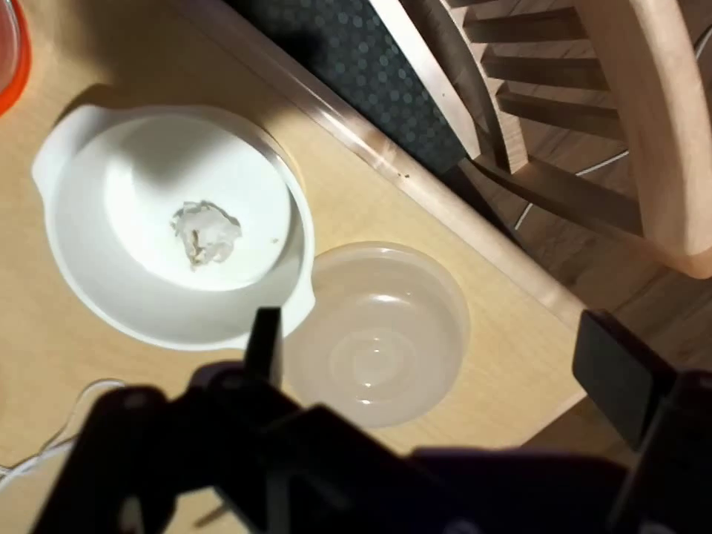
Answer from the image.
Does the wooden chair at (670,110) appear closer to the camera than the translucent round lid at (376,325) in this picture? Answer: yes
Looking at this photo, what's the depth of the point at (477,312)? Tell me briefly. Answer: Roughly 56.6 cm.
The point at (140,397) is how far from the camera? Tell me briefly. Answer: Estimated at 10.5 cm.
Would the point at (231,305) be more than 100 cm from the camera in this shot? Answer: no
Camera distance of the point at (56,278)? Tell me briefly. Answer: Somewhere near 51.7 cm.
